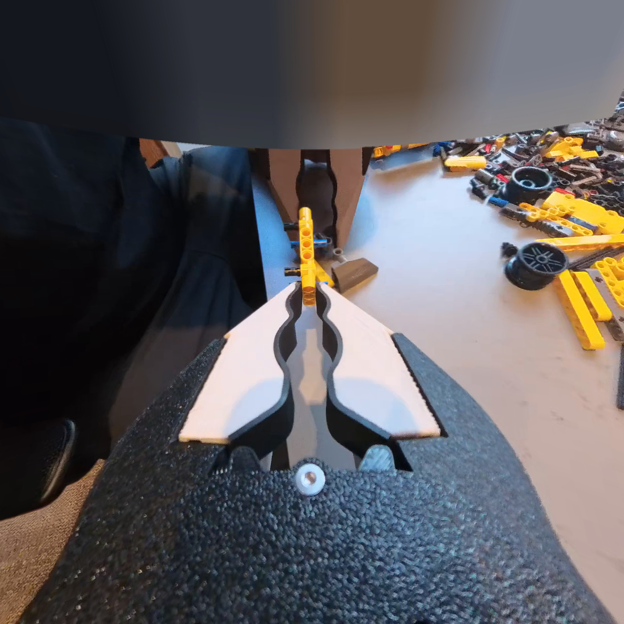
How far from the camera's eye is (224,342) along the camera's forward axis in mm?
92

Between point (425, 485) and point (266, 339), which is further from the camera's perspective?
point (266, 339)

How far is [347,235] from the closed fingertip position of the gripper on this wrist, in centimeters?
8.7

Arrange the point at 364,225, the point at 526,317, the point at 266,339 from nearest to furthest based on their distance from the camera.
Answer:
the point at 266,339
the point at 526,317
the point at 364,225

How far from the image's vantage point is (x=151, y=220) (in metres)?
0.31

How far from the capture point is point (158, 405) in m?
0.07

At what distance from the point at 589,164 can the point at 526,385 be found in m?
0.24

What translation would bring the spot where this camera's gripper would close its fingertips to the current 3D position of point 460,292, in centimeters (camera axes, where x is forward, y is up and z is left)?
(4.8, 0.1, -11.4)

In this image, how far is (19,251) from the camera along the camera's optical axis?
193mm

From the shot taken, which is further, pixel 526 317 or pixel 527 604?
pixel 526 317

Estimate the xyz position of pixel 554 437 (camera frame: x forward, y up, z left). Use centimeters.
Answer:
(15.0, -7.2, -13.9)

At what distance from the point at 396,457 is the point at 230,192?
1.411ft

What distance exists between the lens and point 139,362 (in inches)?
10.90

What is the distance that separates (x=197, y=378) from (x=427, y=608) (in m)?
0.07

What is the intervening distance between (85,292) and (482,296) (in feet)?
1.12

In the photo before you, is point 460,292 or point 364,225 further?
point 364,225

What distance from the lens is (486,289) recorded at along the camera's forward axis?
7.87 inches

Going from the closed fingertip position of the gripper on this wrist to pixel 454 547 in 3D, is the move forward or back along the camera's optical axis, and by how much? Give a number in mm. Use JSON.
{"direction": "back", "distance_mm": 110}

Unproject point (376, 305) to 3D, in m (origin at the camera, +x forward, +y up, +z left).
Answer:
(0.203, 0.005, -0.050)

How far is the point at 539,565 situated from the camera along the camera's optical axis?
4.4 cm

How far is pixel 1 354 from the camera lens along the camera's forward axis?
203 mm

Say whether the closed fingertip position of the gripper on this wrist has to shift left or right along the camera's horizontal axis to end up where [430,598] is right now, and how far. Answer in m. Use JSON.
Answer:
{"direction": "right", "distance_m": 0.018}

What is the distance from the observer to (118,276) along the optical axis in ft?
0.88

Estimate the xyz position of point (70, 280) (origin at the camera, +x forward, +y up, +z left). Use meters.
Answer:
(0.230, 0.028, 0.212)

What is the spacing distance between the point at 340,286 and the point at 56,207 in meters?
0.24

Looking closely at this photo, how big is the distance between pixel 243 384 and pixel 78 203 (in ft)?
0.89

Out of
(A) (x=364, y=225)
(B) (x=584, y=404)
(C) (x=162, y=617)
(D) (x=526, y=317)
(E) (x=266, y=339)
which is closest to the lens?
(C) (x=162, y=617)
